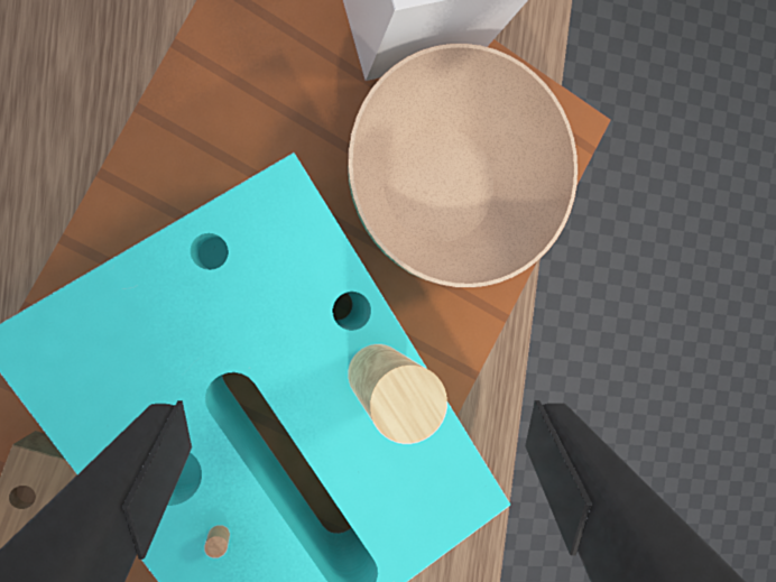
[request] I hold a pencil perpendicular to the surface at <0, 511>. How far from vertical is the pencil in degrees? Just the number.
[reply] 0
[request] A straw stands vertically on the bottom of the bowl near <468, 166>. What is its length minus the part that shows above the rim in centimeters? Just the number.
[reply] 4.6
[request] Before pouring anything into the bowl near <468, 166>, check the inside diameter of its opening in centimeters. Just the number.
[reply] 11.8
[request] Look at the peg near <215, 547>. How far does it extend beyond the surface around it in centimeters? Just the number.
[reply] 1.0
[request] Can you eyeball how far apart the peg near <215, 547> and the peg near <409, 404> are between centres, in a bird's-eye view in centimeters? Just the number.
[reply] 10.2
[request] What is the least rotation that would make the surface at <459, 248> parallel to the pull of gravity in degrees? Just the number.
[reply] 46
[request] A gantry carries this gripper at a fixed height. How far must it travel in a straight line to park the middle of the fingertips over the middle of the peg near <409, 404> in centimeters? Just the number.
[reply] 2.3
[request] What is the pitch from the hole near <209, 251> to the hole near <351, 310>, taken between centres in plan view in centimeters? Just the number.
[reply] 6.8
